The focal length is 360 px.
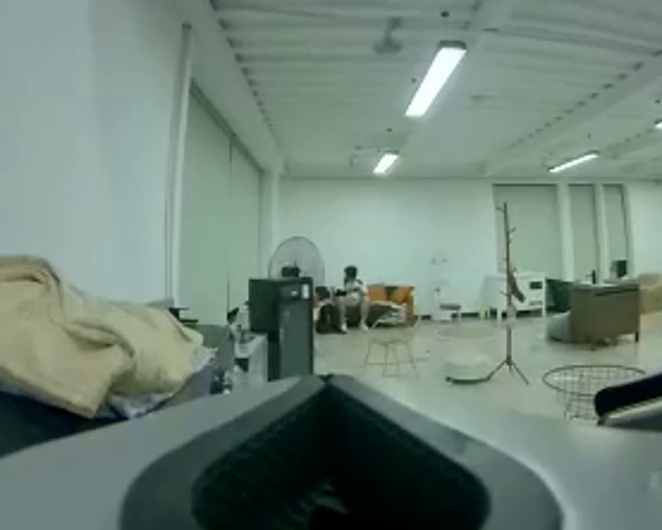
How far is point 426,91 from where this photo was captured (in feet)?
8.368

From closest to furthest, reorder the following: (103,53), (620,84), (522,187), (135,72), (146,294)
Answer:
(103,53), (135,72), (146,294), (620,84), (522,187)

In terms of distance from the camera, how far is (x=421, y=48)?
2.285 meters

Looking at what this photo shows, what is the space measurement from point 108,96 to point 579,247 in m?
5.758

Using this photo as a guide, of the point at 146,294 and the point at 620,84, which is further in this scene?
the point at 620,84

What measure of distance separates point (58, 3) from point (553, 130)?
177.70 inches

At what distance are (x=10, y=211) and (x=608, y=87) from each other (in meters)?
4.242

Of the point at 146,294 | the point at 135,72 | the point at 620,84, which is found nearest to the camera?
the point at 135,72

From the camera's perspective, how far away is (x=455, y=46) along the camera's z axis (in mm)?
1955

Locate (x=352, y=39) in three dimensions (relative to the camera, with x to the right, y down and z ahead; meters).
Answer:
(0.163, -1.534, 2.160)

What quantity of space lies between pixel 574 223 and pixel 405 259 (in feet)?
8.487

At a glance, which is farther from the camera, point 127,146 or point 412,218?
point 412,218

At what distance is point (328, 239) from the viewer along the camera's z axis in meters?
5.021

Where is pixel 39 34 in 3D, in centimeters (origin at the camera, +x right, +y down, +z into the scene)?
(-93.8, -70.8, 79.9)

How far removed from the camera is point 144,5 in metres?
1.365

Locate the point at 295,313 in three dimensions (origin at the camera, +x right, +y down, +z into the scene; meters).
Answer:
(-0.269, 0.376, 2.742)

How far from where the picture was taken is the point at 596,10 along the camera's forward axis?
5.485 feet

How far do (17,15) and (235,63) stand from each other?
186.1 cm

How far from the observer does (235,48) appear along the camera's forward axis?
2.226 m

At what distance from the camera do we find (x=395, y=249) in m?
4.963

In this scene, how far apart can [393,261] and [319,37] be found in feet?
10.966

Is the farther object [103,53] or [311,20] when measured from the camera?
[311,20]

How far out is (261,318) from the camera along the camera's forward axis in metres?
2.755
